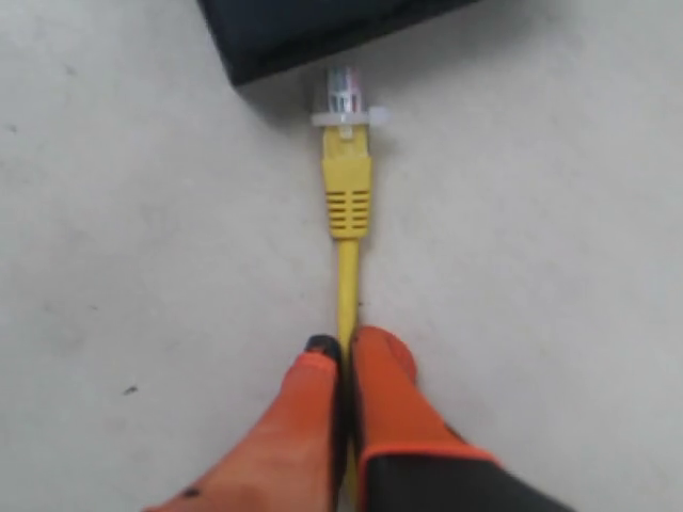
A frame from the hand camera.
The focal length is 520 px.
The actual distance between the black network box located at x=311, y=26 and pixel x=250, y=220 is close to 46 mm.
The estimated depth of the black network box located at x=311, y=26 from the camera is 103 mm.
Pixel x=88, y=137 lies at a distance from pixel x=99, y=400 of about 60 mm.
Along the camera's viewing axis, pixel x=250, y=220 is 125 mm out.
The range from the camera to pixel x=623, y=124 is 138 mm.
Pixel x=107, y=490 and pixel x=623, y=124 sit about 154 mm from each other.
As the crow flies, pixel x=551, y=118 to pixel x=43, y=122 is 121 mm.
